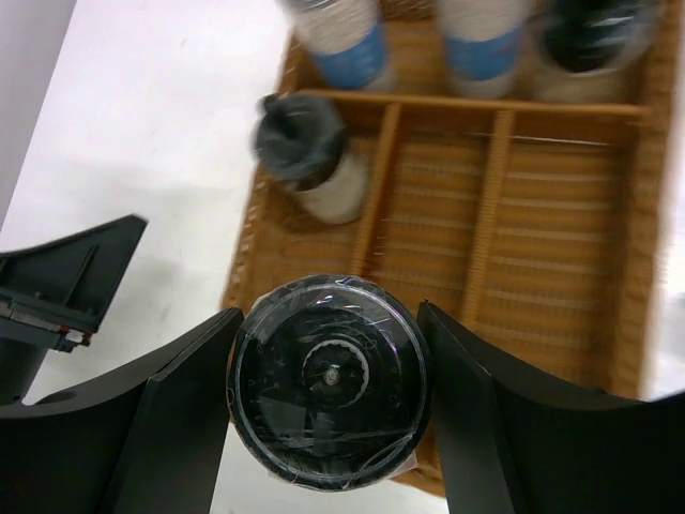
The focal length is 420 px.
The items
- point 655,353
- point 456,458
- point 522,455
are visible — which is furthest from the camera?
point 655,353

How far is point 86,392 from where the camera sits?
0.250 feet

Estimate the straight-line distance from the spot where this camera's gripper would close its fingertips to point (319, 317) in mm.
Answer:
26

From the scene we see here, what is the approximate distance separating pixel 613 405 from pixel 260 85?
0.45 meters

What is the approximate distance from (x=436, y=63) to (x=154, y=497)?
15.38 inches

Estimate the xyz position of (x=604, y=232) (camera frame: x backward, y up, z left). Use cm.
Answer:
(-31.0, 2.1, -19.3)

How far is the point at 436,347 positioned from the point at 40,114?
2.106 ft

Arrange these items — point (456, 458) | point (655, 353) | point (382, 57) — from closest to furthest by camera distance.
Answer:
point (456, 458) → point (655, 353) → point (382, 57)

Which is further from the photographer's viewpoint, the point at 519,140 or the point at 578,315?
the point at 519,140

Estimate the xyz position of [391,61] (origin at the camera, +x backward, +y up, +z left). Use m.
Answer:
(-0.360, 0.171, -0.040)

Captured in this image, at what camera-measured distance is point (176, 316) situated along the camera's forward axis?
42.5 cm

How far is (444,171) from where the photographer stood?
14.12 inches

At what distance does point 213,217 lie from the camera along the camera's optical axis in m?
0.43

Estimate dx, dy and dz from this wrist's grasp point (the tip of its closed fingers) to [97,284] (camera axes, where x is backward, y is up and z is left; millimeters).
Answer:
(-128, 4, 159)

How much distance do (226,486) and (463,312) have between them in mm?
268

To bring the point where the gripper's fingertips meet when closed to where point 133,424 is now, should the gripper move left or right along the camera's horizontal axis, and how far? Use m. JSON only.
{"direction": "left", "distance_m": 0.032}

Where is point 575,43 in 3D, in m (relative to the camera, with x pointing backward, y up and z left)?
(-0.244, 0.127, -0.135)

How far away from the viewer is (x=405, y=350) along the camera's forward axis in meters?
0.12

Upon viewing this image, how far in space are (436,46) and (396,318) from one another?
0.34 m

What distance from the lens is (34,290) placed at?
259 millimetres

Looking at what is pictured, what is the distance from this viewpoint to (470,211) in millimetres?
345

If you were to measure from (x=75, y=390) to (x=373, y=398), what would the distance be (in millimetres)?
73

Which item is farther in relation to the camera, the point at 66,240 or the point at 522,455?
the point at 66,240

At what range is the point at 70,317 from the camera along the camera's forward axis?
0.26 meters

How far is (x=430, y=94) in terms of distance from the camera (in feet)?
1.23

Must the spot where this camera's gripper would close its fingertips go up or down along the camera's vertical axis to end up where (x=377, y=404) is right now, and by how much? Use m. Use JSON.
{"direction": "down", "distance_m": 0.021}

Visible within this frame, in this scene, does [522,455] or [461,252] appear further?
[461,252]
